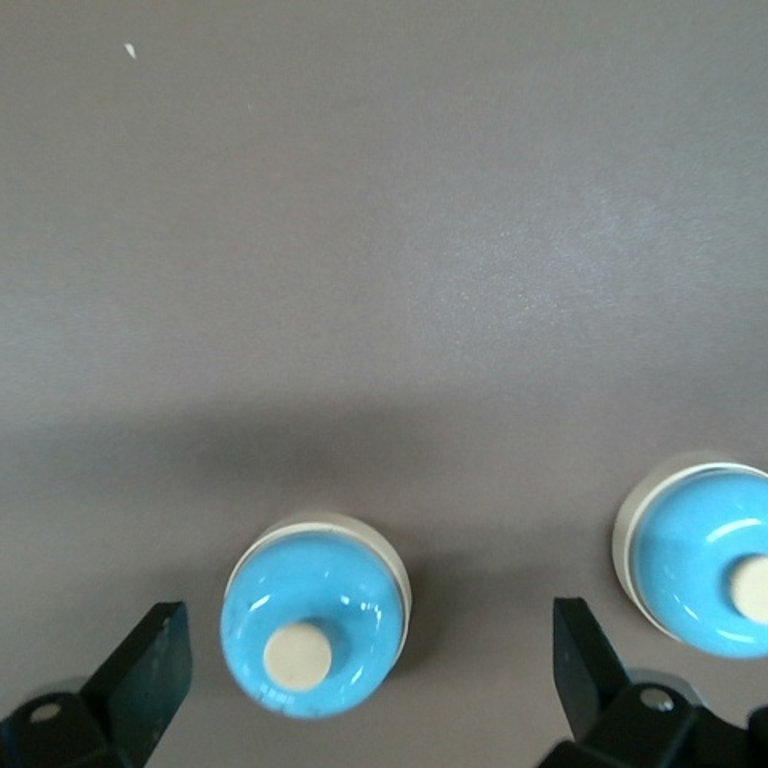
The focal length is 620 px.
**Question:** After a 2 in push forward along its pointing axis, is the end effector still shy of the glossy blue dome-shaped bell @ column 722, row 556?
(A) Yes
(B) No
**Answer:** B

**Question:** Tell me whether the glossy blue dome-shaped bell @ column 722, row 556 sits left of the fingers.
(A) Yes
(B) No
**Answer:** B

